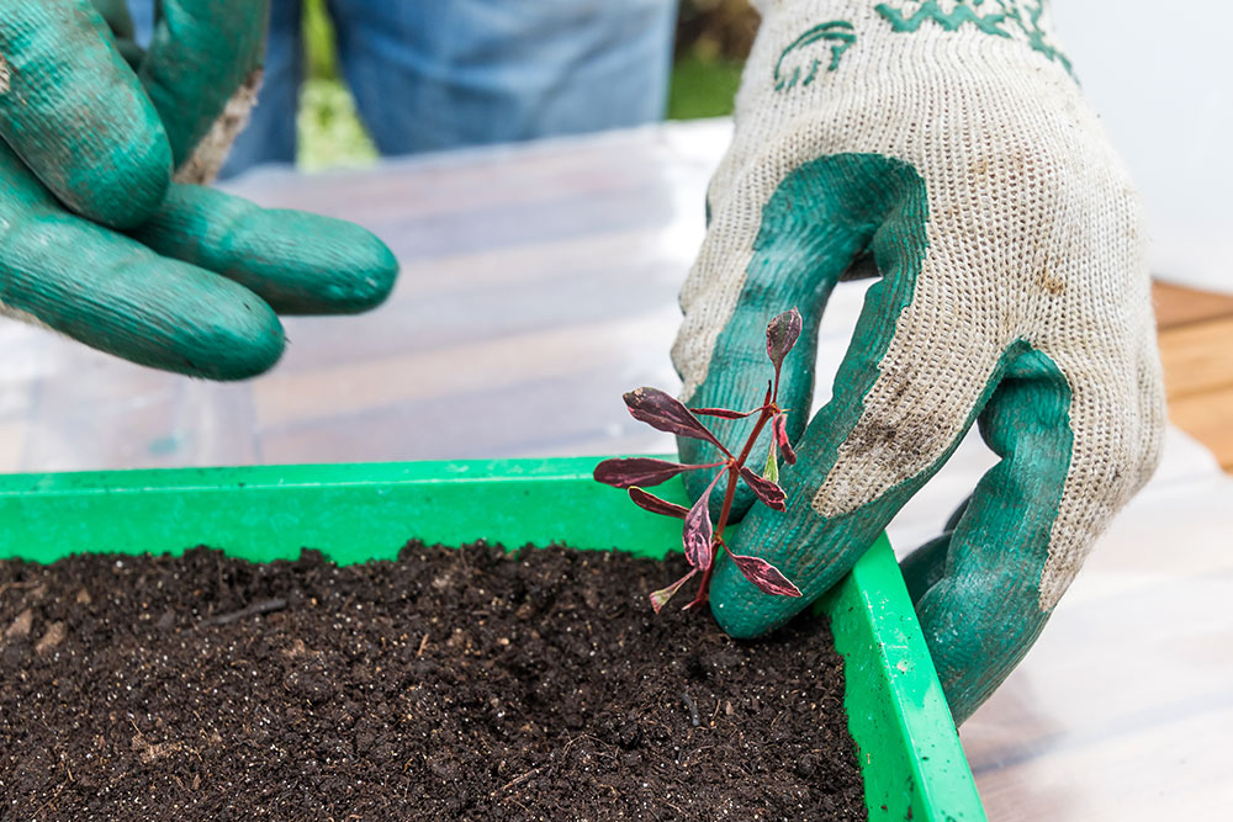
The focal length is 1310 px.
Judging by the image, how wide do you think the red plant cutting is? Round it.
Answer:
I'd say 4cm.
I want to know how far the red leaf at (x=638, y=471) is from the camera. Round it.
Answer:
Roughly 30cm from the viewpoint.
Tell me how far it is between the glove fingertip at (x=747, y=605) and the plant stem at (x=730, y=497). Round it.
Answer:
It comes to 3cm.
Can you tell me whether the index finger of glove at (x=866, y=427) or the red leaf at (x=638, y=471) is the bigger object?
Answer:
bigger is the index finger of glove
